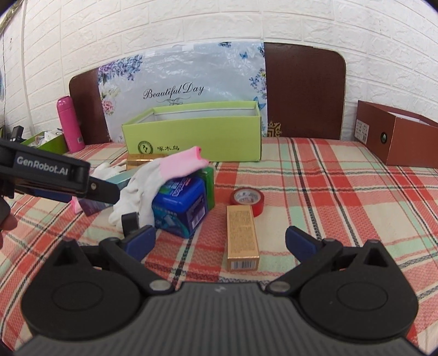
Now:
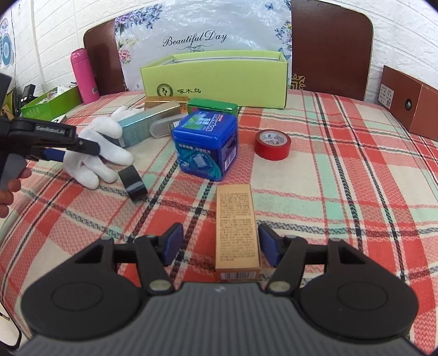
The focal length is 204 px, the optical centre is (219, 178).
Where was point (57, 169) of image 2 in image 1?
[46, 223]
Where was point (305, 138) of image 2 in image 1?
[280, 191]
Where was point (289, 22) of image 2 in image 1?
[263, 69]
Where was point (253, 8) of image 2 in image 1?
[228, 58]
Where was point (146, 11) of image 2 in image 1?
[127, 62]
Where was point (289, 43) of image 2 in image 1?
[264, 91]
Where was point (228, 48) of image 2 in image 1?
[205, 100]
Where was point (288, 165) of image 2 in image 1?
[262, 222]
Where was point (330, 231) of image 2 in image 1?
hidden
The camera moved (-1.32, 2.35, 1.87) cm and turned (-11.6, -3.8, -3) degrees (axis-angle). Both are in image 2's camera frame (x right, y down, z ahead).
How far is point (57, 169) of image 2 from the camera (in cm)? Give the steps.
In image 1: (46, 223)
Lens distortion: too large to triangulate
Depth by eye ≈ 26.3 cm
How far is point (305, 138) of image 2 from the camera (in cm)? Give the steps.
In image 1: (280, 191)
Lens distortion: too large to triangulate
Depth by eye ≈ 28.0 cm
